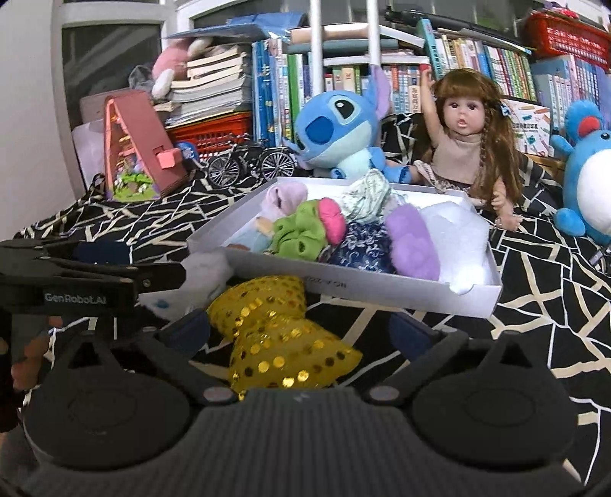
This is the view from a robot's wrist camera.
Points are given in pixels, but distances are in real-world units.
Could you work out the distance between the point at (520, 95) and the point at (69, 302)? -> The distance is about 0.694 m.
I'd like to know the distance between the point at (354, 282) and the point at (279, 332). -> They're about 0.086 m apart.
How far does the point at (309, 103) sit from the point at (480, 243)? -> It's about 0.335 m.
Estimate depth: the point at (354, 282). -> The point at (354, 282) sits about 0.222 m away.
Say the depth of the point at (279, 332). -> Depth: 0.158 m.
